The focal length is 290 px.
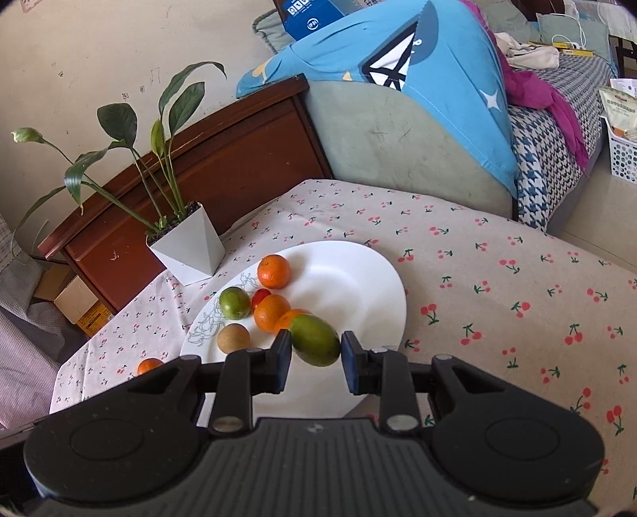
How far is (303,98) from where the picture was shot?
45.3 cm

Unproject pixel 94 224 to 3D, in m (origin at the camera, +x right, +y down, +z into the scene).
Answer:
(-0.322, -0.062, 0.344)

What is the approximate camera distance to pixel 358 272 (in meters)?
0.251

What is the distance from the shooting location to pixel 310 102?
44.5 centimetres

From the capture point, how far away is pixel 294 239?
0.365 meters

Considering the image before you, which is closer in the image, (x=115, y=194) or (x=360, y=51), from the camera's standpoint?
(x=360, y=51)

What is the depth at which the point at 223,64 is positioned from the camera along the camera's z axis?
66.9cm

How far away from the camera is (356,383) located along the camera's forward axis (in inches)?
3.70

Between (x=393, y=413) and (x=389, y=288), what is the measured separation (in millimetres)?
162

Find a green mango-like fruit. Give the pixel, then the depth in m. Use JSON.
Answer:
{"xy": [314, 339], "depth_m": 0.135}

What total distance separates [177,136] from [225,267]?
199mm

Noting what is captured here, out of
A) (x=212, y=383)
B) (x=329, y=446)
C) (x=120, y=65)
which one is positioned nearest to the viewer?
(x=329, y=446)

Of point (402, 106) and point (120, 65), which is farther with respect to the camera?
point (120, 65)

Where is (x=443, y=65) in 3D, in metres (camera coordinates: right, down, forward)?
(0.126, -0.197, 0.219)

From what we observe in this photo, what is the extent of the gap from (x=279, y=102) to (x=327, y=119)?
83 mm

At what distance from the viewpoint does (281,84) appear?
1.314 feet

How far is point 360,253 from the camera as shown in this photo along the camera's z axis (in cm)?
26.1
